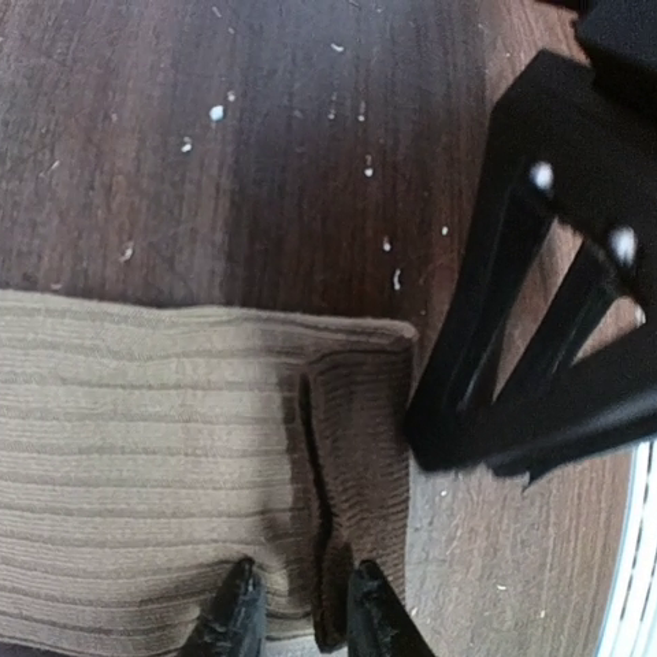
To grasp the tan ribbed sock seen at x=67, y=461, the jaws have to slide left.
